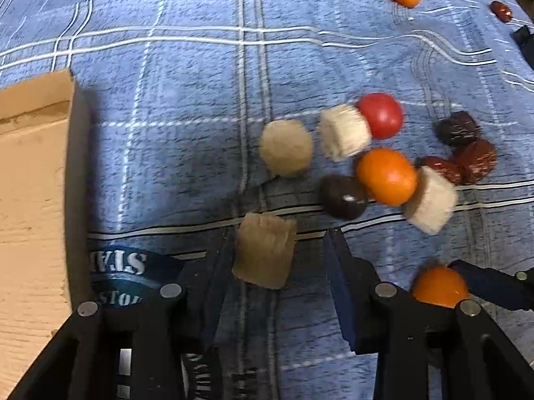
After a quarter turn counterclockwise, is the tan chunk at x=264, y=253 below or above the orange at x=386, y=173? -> Below.
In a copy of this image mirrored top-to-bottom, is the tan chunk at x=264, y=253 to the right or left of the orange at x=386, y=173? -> Left.
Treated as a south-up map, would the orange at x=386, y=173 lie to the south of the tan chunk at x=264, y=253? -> Yes.
